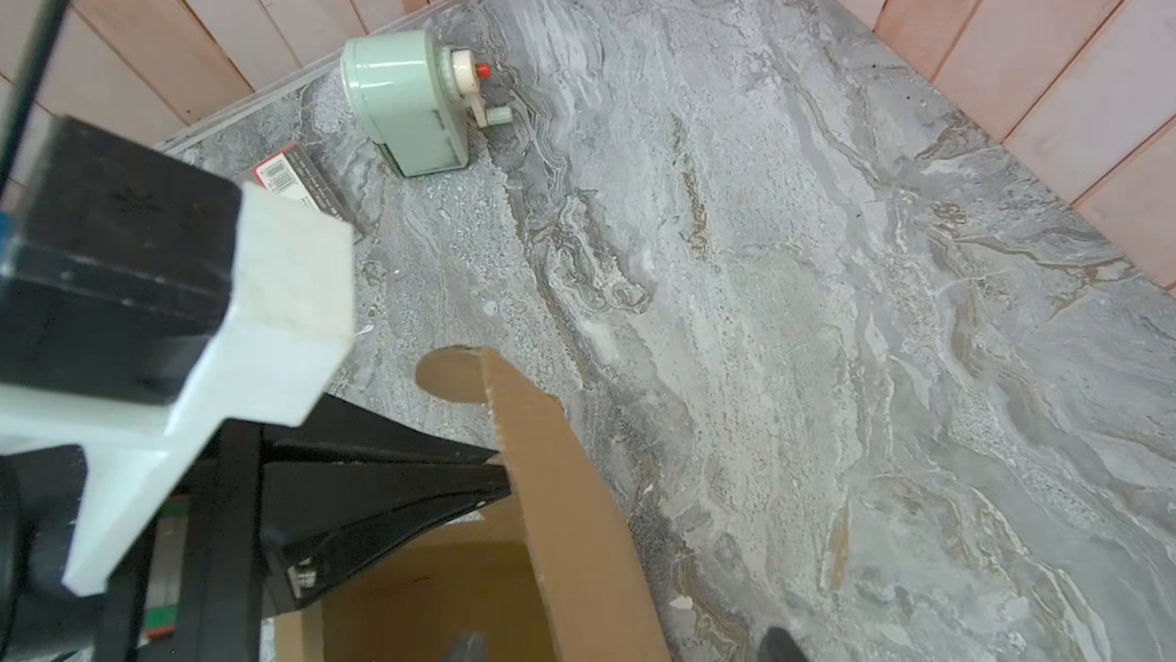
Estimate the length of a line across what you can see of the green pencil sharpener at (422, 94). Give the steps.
Real size: about 9.1 cm
Edge pixels: (361, 126), (484, 63)
Apparent size = sqrt((484 - 361)^2 + (126 - 63)^2) = 138 px
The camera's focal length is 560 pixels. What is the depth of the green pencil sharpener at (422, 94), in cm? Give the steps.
Depth = focal length * real size / apparent size = 560 * 9.1 / 138 = 36.9 cm
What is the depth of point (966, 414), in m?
0.35
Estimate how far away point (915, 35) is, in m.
0.44
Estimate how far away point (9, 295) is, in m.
0.07
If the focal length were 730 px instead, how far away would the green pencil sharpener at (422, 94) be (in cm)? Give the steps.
Depth = focal length * real size / apparent size = 730 * 9.1 / 138 = 48.1 cm
